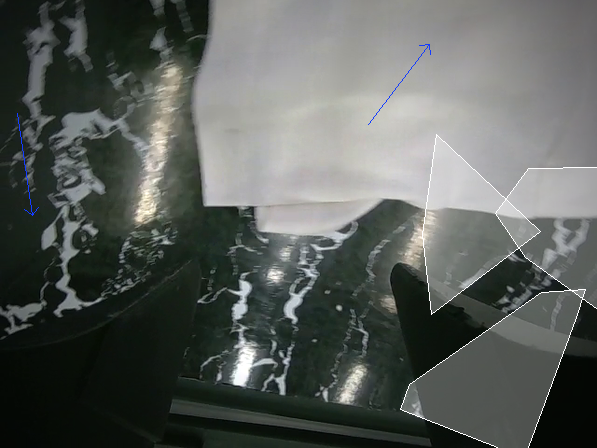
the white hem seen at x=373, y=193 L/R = right
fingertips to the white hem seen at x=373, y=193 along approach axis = 7.1 cm
